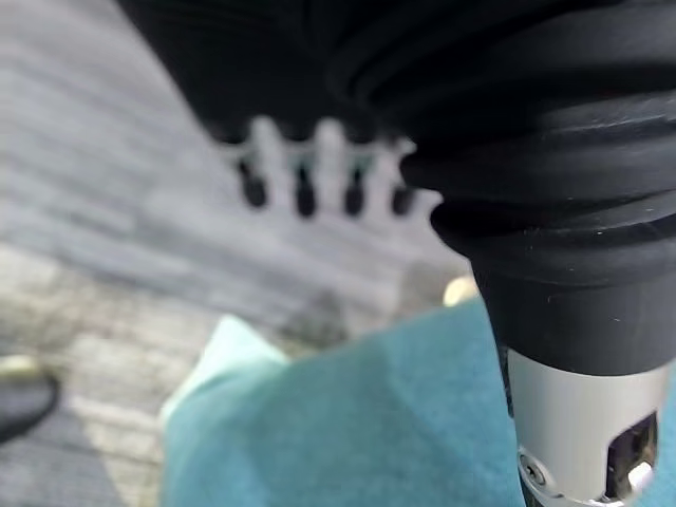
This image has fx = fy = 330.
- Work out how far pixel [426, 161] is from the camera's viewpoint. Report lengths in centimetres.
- Estimated at 7 centimetres.
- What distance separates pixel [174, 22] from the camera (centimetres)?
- I'd say 9 centimetres.
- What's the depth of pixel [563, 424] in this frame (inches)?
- Pixel [563, 424] sits about 3 inches away.
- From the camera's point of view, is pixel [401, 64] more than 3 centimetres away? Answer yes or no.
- yes
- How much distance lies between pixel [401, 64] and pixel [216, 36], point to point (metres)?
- I'd say 0.06 metres.
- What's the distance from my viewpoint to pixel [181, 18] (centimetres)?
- Pixel [181, 18] sits about 9 centimetres away.
